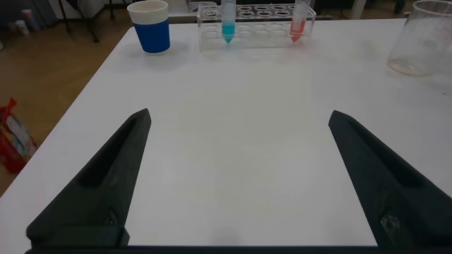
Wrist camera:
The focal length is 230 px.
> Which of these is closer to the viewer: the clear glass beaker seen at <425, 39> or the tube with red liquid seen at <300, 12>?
The closer one is the clear glass beaker.
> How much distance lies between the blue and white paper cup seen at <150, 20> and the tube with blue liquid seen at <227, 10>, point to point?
That's roughly 15.1 cm.
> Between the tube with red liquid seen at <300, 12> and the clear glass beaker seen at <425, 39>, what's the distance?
Around 21.0 cm, point to point.
